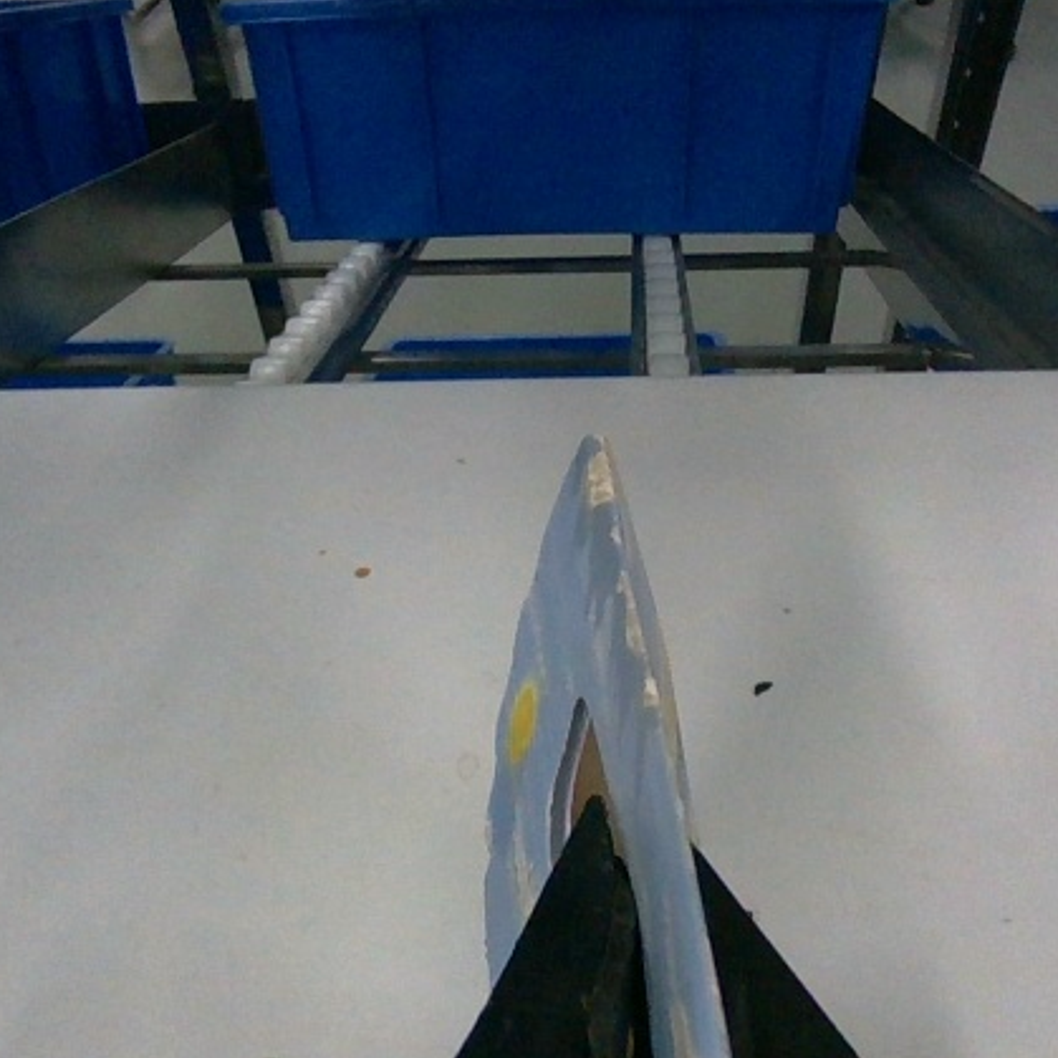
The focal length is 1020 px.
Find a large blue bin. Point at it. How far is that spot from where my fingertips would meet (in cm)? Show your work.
Where the fingertips would meet: pixel (625, 824), depth ≈ 10.1 cm
Large blue bin: pixel (650, 102), depth ≈ 73.2 cm
Forward = object depth - fingertip depth = 73.2 - 10.1 = 63.1 cm
Right of the fingertips ≈ 7.4 cm
Down from the fingertips ≈ -38.1 cm
Straight-line distance = sqrt(forward^2 + right^2 + down^2) = sqrt(63.1^2 + 7.4^2 + (-38.1)^2) = 74.1 cm
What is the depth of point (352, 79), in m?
0.74
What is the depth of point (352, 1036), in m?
0.22
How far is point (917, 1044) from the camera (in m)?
0.22
